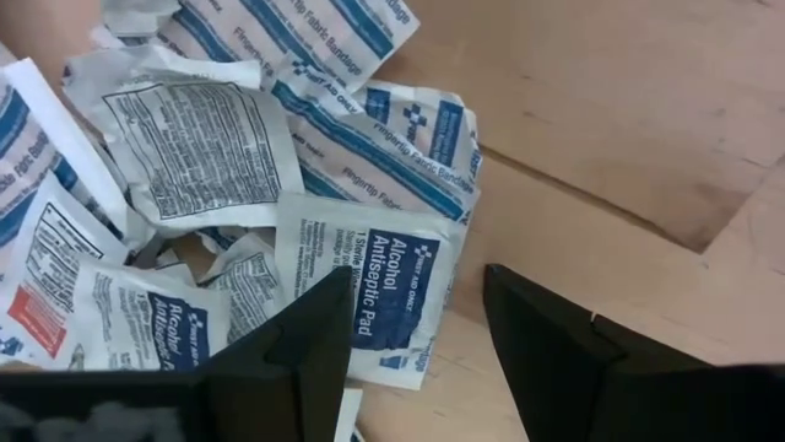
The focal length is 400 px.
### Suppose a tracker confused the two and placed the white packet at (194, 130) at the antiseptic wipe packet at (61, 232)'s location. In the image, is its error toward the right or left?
left

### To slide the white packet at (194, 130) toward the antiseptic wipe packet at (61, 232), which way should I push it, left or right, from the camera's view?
left

